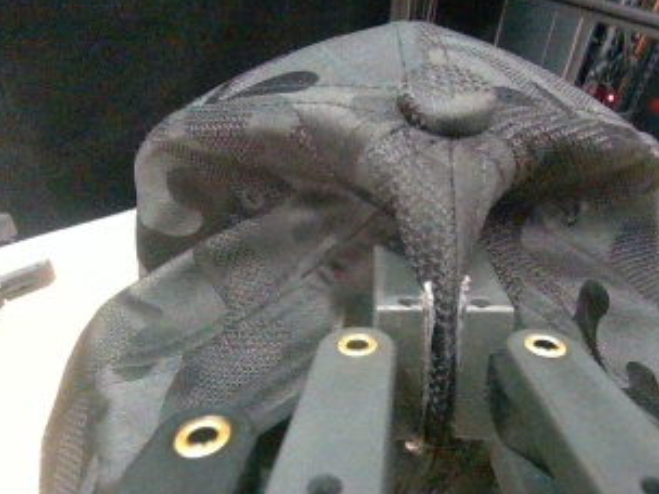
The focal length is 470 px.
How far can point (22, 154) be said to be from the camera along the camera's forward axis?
45.79 inches

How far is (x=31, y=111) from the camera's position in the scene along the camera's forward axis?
1127mm

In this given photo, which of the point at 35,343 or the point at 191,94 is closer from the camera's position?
the point at 35,343

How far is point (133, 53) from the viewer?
1183mm

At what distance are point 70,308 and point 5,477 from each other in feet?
0.578

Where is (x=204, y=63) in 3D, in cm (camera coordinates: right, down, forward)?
(-32.8, -48.9, 129.6)

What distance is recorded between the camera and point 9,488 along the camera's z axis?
0.380 m

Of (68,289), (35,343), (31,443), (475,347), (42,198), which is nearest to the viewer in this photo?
(475,347)

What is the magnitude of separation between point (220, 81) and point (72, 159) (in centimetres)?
42.7

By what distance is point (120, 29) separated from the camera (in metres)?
1.139

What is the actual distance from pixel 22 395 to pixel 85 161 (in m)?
0.950

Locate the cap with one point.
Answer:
(428, 187)

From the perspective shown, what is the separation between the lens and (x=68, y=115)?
1174mm

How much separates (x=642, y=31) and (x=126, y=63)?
116.5cm

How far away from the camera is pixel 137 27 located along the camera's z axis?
1.158 metres

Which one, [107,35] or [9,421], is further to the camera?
[107,35]

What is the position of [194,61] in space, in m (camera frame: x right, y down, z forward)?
(-0.350, -0.485, 1.274)

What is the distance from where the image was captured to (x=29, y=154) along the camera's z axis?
3.842ft
